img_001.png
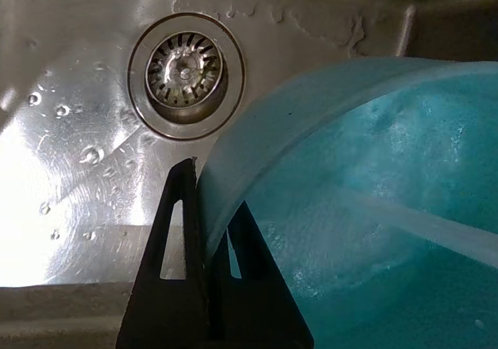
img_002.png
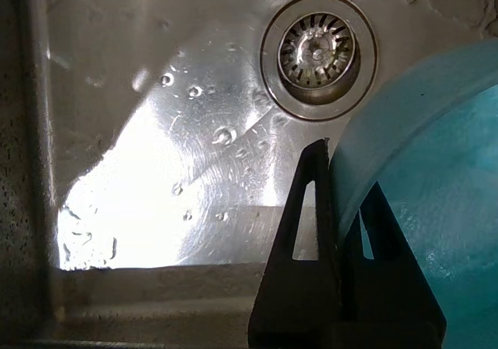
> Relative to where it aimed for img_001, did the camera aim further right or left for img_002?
Left.
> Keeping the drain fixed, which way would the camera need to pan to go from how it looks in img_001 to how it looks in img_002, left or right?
Left.
